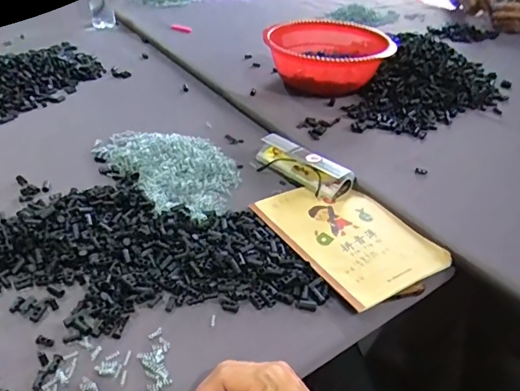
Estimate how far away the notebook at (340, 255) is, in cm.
54.5
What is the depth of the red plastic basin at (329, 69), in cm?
86.9
